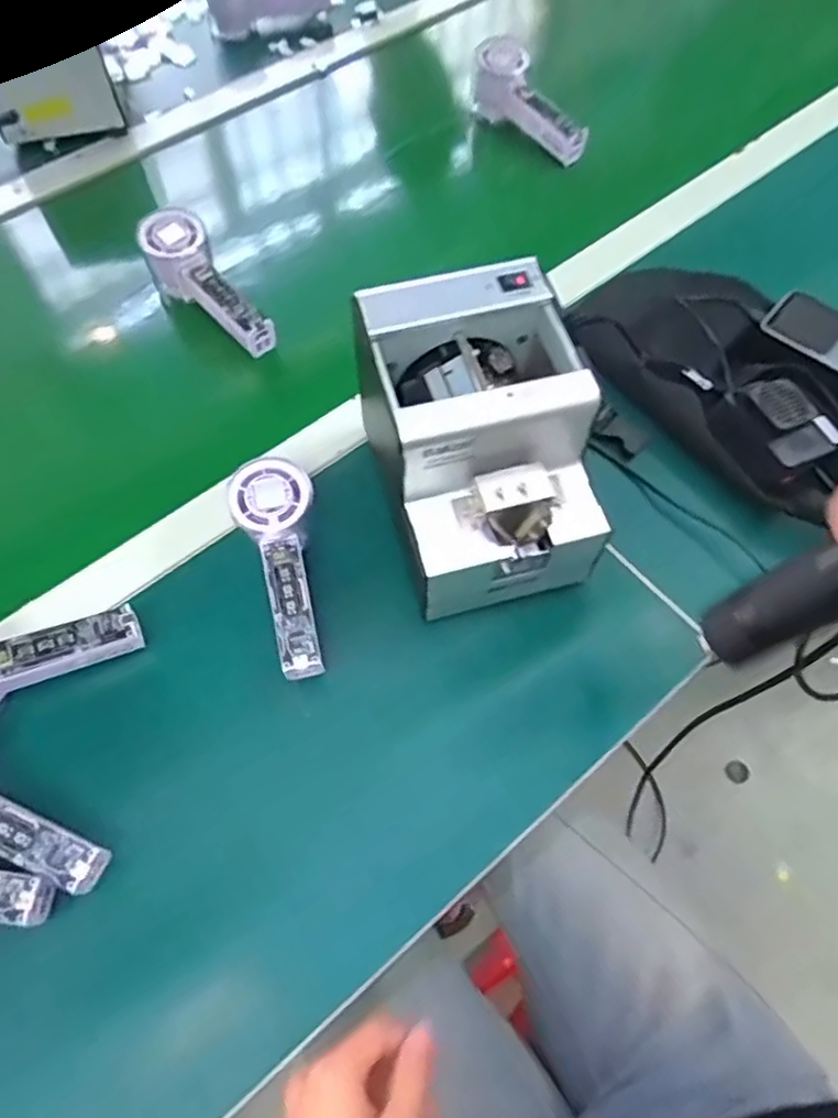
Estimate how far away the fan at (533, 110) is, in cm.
74.5
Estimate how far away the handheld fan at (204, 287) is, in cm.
63.2
